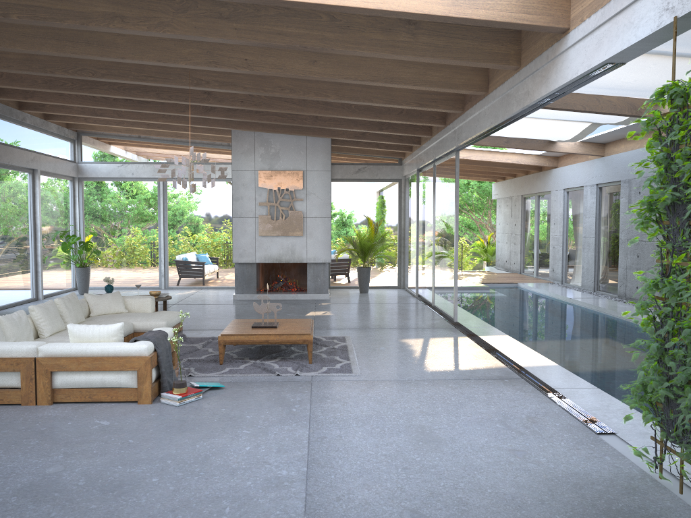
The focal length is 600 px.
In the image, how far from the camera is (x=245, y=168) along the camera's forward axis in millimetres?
12311

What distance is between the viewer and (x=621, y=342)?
327 inches

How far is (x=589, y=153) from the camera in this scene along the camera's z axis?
13.4m

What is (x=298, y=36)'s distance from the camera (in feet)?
19.2

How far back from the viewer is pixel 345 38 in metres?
5.87

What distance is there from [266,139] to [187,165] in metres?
5.63

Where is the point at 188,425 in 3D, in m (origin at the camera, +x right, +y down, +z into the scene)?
(-1.22, 1.30, 4.65)

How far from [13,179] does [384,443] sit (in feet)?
33.4

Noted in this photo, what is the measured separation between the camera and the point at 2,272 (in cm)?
1107

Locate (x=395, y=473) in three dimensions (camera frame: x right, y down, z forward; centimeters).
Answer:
(31, 135, 377)

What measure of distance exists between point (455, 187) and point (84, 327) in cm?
610

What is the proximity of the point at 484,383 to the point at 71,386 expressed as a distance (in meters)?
3.82

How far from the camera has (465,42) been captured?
233 inches

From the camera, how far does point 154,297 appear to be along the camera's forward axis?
8.79 meters

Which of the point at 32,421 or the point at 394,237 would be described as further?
the point at 394,237

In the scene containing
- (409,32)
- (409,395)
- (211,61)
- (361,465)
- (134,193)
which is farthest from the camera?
(134,193)

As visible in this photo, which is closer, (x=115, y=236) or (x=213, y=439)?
(x=213, y=439)

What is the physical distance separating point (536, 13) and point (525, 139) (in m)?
8.94

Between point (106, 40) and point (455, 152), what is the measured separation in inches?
208

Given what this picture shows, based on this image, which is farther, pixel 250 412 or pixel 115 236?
pixel 115 236

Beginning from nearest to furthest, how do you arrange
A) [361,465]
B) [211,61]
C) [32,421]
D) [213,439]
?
[361,465] → [213,439] → [32,421] → [211,61]

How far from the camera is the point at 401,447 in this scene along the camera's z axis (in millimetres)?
4209

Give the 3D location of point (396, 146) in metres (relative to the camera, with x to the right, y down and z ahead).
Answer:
(1.10, -2.43, 12.88)
